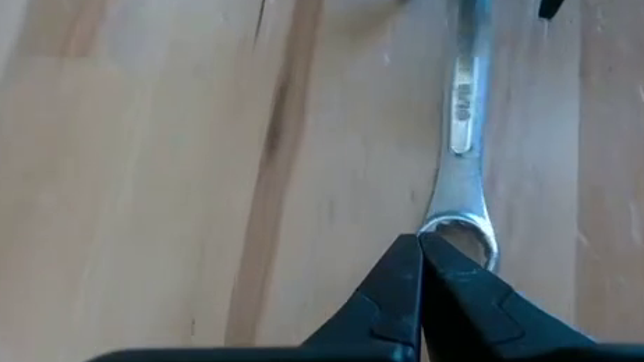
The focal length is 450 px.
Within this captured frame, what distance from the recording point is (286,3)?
0.132 meters

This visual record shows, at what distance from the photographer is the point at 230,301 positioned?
0.383 feet

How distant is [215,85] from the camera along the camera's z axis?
13.0 centimetres

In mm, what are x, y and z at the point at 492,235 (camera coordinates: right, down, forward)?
(42, 13, 107)

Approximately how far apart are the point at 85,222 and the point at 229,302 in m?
0.046

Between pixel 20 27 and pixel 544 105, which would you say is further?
pixel 20 27

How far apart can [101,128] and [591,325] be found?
0.452 feet

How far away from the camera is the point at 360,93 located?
0.122 metres

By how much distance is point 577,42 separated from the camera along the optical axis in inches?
4.49

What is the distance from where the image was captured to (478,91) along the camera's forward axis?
11.6cm

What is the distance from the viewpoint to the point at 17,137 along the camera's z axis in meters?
0.138

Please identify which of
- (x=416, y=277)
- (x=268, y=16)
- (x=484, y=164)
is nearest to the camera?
(x=416, y=277)

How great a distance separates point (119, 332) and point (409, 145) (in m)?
0.087

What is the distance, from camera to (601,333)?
0.099 meters

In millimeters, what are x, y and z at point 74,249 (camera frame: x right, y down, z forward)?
(-64, 18, 127)

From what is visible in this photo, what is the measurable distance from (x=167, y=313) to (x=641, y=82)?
0.136 m

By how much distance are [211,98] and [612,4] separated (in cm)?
11.4

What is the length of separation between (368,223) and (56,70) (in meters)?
0.102

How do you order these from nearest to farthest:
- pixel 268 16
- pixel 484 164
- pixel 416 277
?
pixel 416 277
pixel 484 164
pixel 268 16

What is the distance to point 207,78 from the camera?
0.430ft

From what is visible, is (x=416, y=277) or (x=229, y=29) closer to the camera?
(x=416, y=277)

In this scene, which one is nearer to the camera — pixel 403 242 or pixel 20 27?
pixel 403 242

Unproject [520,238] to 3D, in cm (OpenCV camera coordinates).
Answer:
(4.9, 1.4, 10.7)
